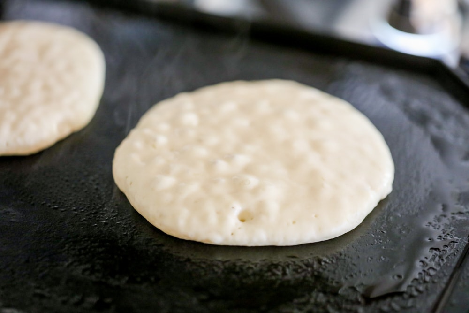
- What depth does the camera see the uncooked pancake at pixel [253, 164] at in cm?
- It's 31.2 cm away.
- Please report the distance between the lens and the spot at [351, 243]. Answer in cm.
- 29.5 cm or so.
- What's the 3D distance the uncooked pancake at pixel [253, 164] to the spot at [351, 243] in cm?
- Approximately 5.3 cm.
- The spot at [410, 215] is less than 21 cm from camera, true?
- No
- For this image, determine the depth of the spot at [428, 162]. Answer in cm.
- Looks like 33.4 cm.
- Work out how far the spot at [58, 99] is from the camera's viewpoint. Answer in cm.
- Roughly 34.3 cm from the viewpoint.
